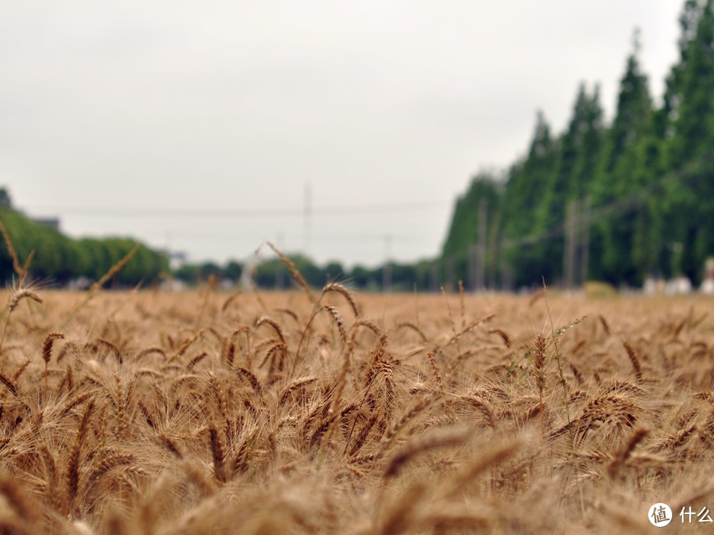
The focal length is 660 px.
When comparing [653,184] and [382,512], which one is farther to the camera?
[653,184]

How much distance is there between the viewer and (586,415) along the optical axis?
1.50 m

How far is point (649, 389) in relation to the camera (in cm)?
197

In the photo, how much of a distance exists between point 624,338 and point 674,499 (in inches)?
62.7

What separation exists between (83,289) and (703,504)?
7835 mm

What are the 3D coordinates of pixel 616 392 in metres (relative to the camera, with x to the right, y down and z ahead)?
(0.64, 0.31, 1.61)

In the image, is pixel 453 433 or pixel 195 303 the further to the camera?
pixel 195 303

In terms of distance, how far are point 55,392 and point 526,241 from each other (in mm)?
50507

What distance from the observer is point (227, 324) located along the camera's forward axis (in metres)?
2.80

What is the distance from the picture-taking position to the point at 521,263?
52.5 metres

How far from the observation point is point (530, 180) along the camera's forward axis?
178ft

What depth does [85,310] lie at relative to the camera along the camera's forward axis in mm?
3860

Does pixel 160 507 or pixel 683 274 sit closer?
pixel 160 507

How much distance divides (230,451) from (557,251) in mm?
49739

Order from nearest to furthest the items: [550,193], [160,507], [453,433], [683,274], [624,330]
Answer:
[453,433]
[160,507]
[624,330]
[683,274]
[550,193]

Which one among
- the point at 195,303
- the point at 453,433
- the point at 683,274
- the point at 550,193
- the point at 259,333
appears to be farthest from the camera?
the point at 550,193

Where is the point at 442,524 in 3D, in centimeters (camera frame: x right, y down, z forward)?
(11, 33, 83)

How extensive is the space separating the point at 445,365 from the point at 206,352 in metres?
0.78

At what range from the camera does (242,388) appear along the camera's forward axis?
170 cm

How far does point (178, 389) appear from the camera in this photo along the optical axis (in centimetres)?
188

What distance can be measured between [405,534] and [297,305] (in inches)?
143

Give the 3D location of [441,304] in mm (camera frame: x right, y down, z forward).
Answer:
(899, 391, 6981)

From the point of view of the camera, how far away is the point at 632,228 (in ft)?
123
